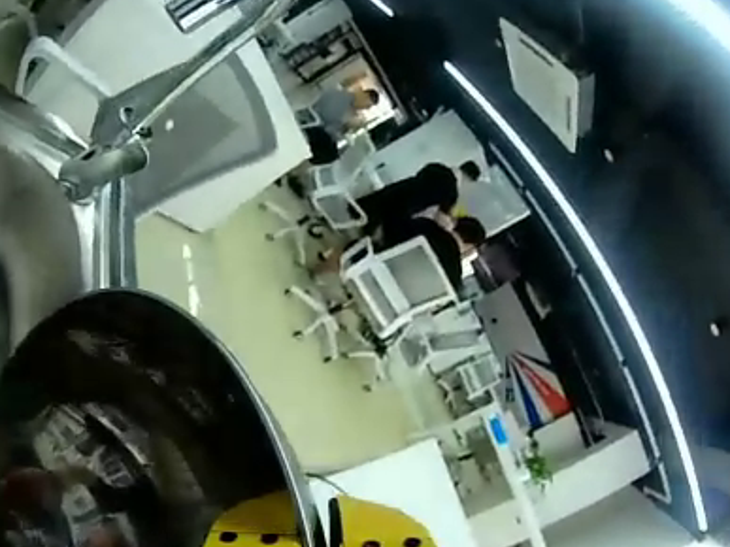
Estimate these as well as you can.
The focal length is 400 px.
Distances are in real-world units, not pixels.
distance from the spot at pixel (189,274) to the spot at pixel (346,236): 1.54 m.
the spot at pixel (527,185) depth value: 4.33 m.
the spot at pixel (598,59) range from camera: 2.01 m.
the spot at pixel (606,99) depth from viewpoint: 2.22 m.
est. distance the spot at pixel (606,99) to the spot at pixel (140,240): 2.96 m.
d(the spot at pixel (612,174), the spot at pixel (598,59)): 1.01 m.
the spot at pixel (612,174) distance to camera: 2.70 m.
the spot at pixel (346,236) distance from lens: 3.15 m.
